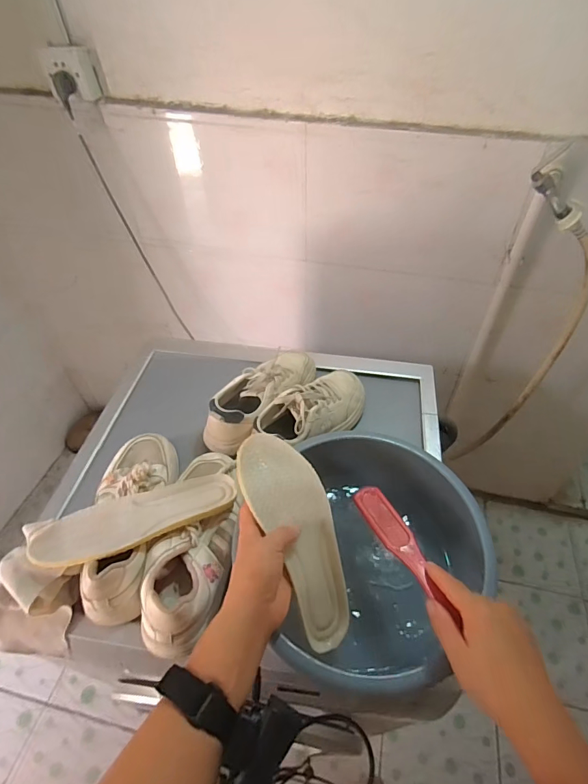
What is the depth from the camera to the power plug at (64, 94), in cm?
84.0
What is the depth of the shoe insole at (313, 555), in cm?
46.1
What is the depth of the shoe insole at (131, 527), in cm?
51.8
